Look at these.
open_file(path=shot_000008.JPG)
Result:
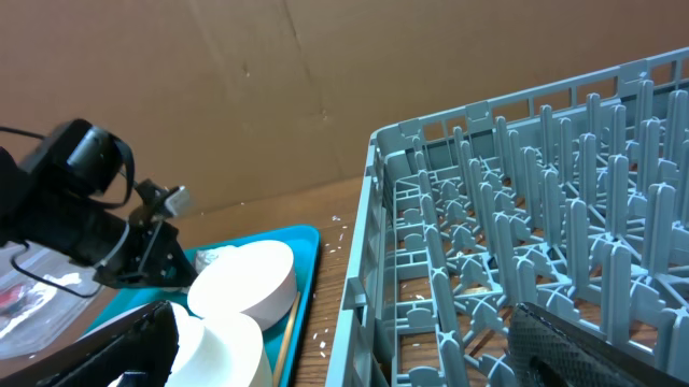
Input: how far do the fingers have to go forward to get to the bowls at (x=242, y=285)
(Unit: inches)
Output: 8.6
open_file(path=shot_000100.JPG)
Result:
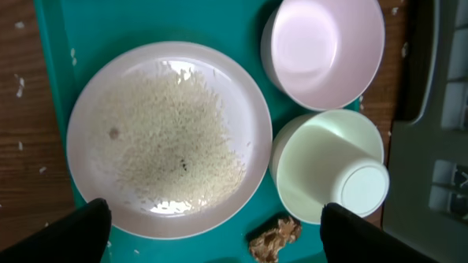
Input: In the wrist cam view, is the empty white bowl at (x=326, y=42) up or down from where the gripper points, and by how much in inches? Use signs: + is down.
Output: -1.1
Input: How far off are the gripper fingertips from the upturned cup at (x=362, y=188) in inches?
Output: 6.8
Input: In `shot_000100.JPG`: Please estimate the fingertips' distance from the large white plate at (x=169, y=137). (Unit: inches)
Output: 6.4
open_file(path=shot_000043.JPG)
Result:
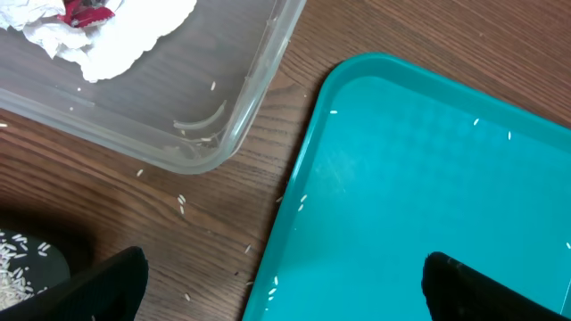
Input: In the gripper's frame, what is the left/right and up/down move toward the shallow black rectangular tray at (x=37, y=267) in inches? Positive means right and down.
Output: -6.8, +3.2
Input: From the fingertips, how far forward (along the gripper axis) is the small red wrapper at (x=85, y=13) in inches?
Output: 5.3
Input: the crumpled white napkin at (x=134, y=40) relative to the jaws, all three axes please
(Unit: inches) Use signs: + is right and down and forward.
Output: -4.1, -2.4, +5.6
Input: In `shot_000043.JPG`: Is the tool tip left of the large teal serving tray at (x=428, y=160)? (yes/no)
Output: Yes
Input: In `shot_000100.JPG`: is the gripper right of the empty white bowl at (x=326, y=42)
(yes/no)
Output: No
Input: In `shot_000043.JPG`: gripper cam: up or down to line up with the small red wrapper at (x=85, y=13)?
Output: up
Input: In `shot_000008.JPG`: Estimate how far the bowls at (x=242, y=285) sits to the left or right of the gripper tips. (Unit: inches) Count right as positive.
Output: -4.1
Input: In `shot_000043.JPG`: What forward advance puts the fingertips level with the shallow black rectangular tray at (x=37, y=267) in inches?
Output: 3.0
